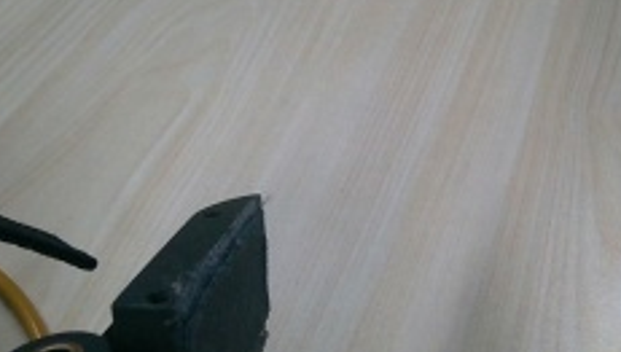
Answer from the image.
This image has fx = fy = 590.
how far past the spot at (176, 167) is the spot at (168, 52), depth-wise Roughly 3.6cm.
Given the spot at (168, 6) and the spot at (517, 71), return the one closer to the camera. The spot at (517, 71).
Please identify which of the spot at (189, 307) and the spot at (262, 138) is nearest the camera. The spot at (189, 307).
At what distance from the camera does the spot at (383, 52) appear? Roughly 23.4cm.
